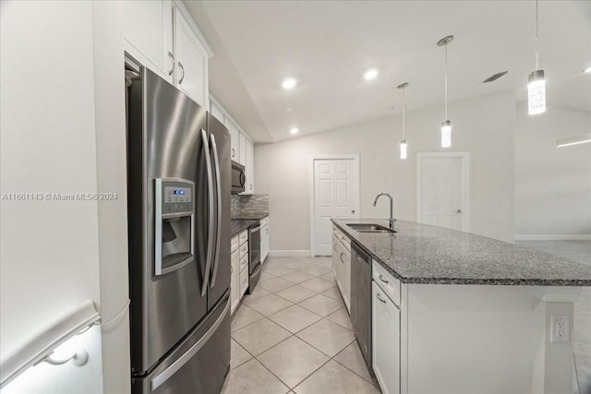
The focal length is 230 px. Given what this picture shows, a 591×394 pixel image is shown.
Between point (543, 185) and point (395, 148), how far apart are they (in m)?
4.98

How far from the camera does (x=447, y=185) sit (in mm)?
4648

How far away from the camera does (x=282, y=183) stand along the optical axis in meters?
4.84

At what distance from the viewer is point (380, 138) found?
15.4ft

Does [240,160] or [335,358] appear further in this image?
[240,160]

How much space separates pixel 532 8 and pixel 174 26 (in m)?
3.13

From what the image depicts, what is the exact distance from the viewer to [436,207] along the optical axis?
4637 millimetres

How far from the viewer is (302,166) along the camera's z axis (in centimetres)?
480

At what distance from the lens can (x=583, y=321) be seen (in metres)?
2.22

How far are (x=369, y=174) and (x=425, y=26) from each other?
2.88m

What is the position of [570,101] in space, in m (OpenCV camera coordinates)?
(6.65, -2.30, 5.50)

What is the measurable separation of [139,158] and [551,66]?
18.1 feet

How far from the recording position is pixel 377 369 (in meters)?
1.41

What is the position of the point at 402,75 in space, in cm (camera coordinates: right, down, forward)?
(140, -160, 298)

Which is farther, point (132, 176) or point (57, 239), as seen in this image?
point (132, 176)

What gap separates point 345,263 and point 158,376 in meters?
1.81

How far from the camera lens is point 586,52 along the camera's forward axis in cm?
304

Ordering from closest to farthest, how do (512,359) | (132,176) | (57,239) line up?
1. (57,239)
2. (132,176)
3. (512,359)

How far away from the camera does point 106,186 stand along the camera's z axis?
0.62 m

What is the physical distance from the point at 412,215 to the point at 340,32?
3835mm

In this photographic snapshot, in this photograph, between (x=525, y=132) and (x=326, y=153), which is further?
(x=525, y=132)

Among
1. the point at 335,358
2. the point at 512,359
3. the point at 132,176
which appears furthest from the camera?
the point at 335,358

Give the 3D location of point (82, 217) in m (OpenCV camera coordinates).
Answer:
(-0.54, 0.05, 0.57)
